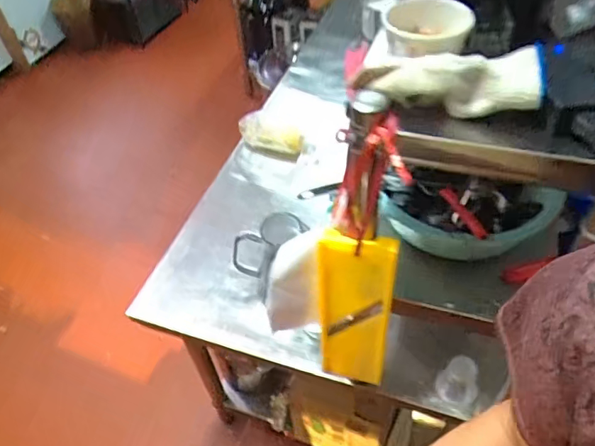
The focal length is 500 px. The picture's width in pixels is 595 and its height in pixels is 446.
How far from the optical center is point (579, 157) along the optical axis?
1.533ft

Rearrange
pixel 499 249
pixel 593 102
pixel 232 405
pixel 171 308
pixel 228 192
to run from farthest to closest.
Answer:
1. pixel 232 405
2. pixel 228 192
3. pixel 171 308
4. pixel 499 249
5. pixel 593 102

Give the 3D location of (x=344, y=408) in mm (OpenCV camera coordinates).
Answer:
(112, 444, 1202)

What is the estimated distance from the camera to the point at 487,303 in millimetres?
711

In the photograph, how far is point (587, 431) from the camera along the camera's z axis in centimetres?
25.3

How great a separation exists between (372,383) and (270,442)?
2.937 ft

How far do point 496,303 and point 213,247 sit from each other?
0.67 meters

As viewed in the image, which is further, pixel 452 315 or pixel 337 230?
pixel 452 315

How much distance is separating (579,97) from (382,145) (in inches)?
7.34

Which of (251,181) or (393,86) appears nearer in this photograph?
(393,86)

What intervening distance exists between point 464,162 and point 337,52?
1619 millimetres

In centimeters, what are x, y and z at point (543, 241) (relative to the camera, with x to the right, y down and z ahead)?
(33.7, 2.5, 68.7)

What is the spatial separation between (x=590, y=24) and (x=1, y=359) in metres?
2.09

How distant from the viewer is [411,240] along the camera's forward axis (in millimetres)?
747

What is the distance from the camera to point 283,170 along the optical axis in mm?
1405

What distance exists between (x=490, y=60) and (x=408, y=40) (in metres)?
0.09

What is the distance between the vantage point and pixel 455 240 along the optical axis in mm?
679

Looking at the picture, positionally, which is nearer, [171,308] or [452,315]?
[452,315]

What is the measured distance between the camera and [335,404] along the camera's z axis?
1198mm

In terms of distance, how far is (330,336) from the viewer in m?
0.78

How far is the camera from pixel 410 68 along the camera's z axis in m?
0.53

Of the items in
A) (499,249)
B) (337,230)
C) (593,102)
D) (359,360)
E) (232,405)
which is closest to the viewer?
(593,102)

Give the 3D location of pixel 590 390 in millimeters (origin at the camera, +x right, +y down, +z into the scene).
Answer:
(142, 81, 244)
